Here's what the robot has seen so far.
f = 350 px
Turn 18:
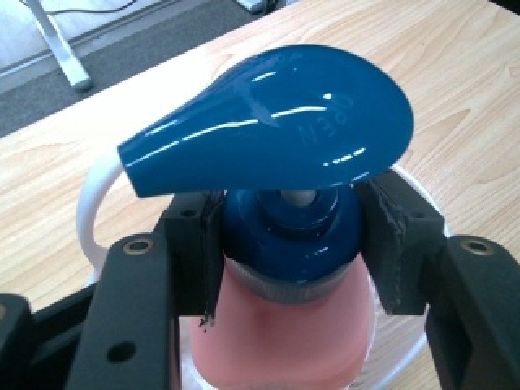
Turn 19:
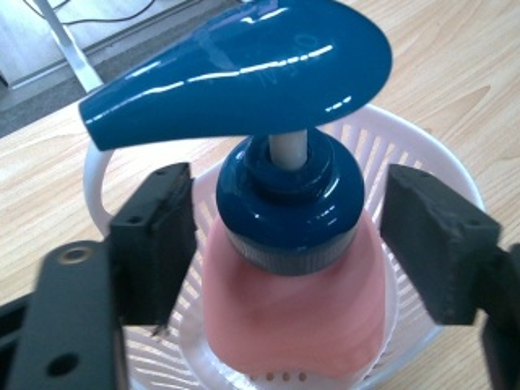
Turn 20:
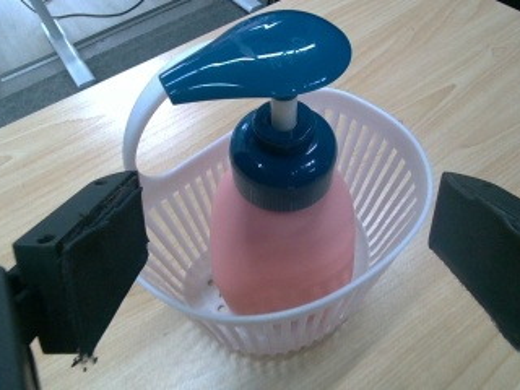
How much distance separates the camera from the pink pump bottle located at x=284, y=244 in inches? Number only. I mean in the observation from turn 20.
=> 5.3
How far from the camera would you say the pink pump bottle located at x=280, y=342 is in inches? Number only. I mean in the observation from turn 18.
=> 3.9
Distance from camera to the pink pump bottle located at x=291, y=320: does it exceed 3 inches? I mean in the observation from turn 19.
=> Yes
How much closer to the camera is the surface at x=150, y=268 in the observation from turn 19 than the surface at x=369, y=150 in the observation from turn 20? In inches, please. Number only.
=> 4.7
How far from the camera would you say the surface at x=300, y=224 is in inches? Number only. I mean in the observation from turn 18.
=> 3.3
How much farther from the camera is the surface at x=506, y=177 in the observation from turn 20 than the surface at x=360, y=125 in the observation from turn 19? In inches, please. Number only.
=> 4.2
